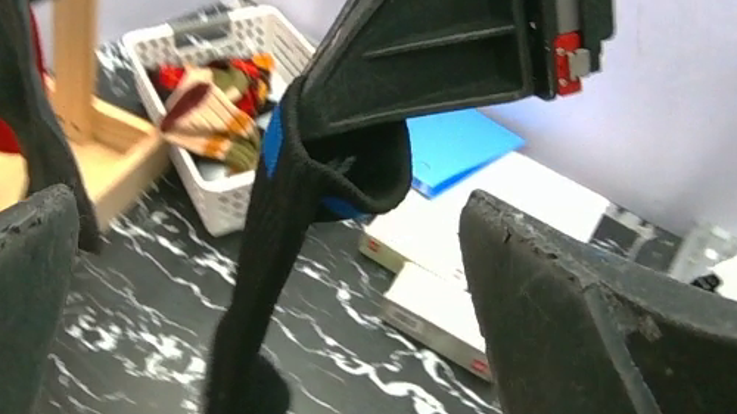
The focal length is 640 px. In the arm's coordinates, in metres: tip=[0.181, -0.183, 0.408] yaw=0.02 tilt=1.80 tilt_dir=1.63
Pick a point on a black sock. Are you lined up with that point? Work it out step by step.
Black sock: at (333, 177)
Going straight down, the gripper lands: below the picture
Offset right in the picture ≈ 0.023 m
Offset up in the picture ≈ 0.038 m
Picture right, in the arm's axes = (cos(yaw), sin(yaw)) = (cos(0.02), sin(0.02)) = (1.000, 0.020)
Picture up, in the arm's axes = (-sin(yaw), cos(yaw)) = (-0.020, 1.000)
Move = offset right × picture right + offset up × picture up = 0.023 × (1.000, 0.020) + 0.038 × (-0.020, 1.000) = (0.022, 0.038) m
New position = tip + move = (0.181, -0.183) + (0.022, 0.038) = (0.203, -0.145) m
Distance to move = √(0.022² + 0.038²) = 0.044 m
Lined up (within 0.02 m)? 0.044 ≥ 0.02, so no
